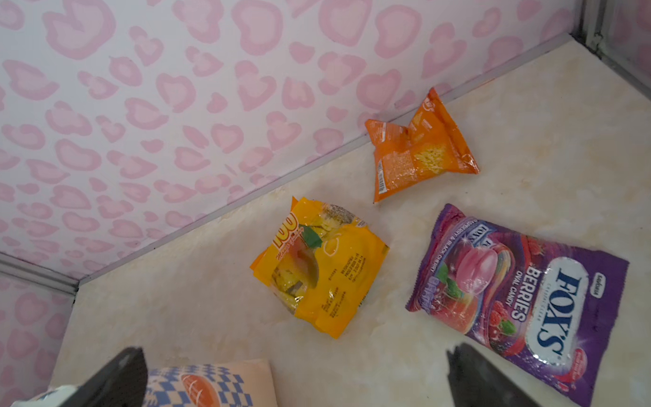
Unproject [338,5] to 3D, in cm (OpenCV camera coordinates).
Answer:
(1.5, -24.7, 41.0)

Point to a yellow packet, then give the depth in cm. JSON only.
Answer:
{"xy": [322, 272], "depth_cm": 39.7}

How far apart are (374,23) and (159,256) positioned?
0.605 meters

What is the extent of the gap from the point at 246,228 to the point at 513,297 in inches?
16.64

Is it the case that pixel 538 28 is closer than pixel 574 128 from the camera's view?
No

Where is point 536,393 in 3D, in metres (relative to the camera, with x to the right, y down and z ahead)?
(0.195, 0.165, 0.328)

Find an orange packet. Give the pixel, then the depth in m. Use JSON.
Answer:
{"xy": [418, 150], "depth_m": 0.441}

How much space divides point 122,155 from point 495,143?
1.962 feet

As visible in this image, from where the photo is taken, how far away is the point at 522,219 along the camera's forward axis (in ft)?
1.309

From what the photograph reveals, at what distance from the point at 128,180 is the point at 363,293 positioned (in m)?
0.480

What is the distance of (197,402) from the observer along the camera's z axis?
256 mm

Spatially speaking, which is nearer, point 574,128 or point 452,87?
point 574,128

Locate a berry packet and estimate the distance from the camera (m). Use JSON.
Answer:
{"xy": [531, 296], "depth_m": 0.339}

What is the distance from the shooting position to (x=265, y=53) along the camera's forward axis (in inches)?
17.38

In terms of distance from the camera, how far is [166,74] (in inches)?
17.16

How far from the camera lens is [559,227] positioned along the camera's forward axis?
38.0cm

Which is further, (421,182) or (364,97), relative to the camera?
(364,97)

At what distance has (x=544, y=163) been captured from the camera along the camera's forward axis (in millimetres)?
416

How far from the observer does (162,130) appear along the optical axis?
506 millimetres

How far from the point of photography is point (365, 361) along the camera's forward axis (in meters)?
0.404
